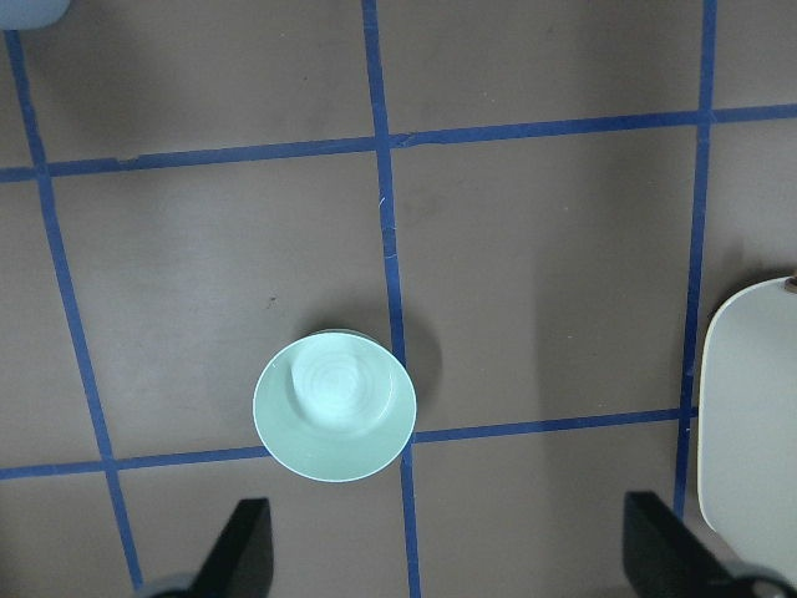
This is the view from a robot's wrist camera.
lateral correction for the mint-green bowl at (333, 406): left
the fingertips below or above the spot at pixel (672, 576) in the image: above
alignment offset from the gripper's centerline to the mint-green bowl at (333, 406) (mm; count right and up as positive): (-68, -57)
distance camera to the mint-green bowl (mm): 463
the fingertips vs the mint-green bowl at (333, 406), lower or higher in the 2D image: lower
